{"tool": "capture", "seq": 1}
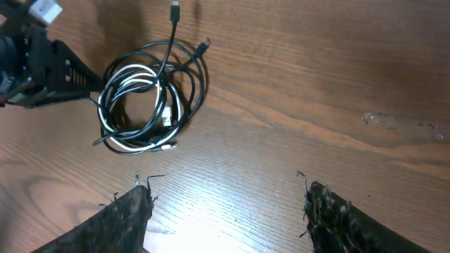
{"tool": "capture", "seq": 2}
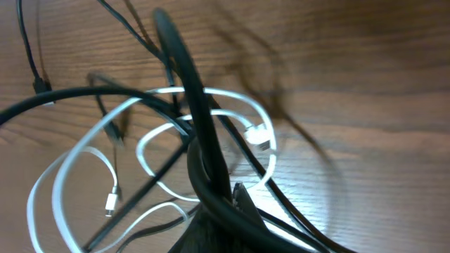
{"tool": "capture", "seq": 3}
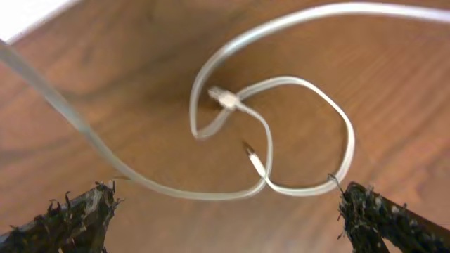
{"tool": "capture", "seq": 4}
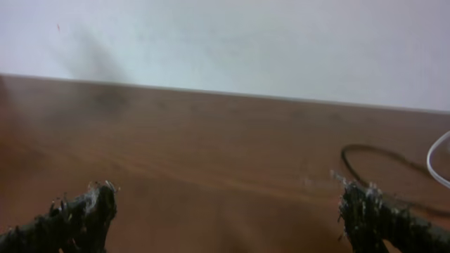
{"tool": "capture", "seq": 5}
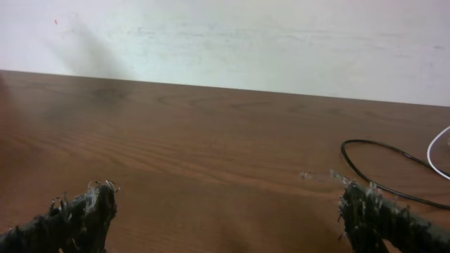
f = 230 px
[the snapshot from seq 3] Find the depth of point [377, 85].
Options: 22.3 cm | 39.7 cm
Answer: 22.3 cm
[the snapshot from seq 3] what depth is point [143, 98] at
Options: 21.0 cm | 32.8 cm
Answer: 21.0 cm
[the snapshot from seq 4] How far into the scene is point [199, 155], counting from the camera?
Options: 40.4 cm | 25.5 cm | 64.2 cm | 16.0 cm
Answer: 40.4 cm
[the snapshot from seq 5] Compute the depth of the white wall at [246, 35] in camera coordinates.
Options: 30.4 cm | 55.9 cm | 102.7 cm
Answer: 55.9 cm
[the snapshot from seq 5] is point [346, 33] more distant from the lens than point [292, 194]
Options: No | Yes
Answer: Yes
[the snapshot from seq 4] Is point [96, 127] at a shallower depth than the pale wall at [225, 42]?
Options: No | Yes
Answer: Yes
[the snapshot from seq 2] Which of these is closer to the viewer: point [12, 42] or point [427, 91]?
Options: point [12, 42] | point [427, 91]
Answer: point [427, 91]
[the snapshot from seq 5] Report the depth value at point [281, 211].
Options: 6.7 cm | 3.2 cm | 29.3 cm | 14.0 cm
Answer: 29.3 cm
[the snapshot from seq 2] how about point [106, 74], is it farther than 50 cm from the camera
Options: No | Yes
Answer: No
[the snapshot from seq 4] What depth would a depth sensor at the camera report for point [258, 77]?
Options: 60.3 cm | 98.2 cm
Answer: 60.3 cm
